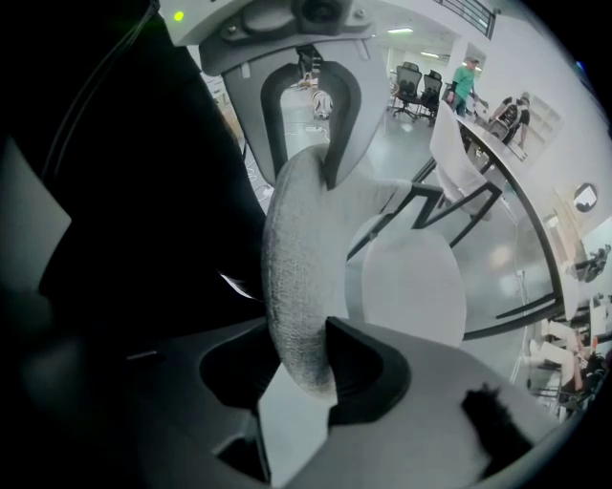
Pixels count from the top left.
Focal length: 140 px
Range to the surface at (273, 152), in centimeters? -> 8.9 centimeters
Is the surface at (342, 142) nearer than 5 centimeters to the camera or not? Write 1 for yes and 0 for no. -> 0
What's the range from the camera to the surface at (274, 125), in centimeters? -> 7.7 centimeters
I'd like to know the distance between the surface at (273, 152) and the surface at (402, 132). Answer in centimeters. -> 277.0 centimeters
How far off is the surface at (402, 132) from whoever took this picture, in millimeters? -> 1657 millimeters
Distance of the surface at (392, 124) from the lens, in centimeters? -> 178.2 centimeters
